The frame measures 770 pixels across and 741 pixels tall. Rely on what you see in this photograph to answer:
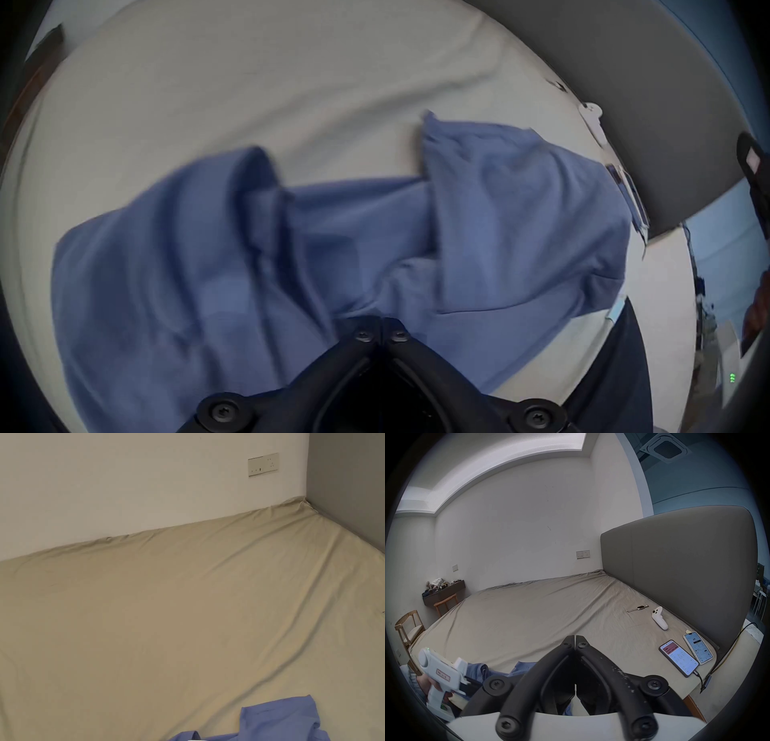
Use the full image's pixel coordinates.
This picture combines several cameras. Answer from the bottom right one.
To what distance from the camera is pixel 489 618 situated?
2.009 feet

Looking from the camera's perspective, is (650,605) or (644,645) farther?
(650,605)

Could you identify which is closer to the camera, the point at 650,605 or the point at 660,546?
the point at 660,546

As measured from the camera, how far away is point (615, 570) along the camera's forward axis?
1100mm

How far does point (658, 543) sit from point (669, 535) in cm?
8.3

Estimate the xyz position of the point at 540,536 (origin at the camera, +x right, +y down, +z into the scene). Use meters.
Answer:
(-0.476, -0.646, 1.310)

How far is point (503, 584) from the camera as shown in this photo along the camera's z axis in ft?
4.655

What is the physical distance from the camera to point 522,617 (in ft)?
2.036

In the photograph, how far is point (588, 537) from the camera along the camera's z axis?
4.552 feet

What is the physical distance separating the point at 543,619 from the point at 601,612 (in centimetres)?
31.1

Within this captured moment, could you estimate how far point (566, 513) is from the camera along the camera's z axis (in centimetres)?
125.8

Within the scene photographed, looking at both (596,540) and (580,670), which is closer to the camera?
(580,670)

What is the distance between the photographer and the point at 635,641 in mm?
360

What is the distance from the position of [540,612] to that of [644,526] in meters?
0.813

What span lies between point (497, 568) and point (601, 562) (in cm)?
145.7

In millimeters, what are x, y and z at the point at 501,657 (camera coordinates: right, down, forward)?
(-302, 278, 328)

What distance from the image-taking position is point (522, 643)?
41.0cm
